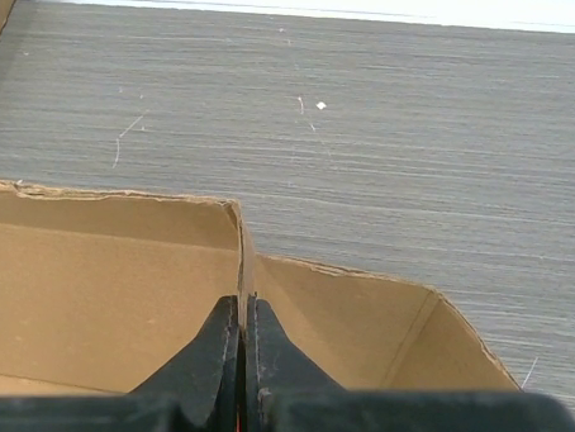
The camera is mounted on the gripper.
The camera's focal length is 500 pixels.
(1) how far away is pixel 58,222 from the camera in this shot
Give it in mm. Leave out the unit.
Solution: 189
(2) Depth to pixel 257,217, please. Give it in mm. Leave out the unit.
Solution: 384
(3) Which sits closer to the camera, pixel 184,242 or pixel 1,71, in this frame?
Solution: pixel 184,242
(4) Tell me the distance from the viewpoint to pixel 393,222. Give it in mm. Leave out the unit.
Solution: 384
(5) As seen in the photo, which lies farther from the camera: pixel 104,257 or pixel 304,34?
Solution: pixel 304,34
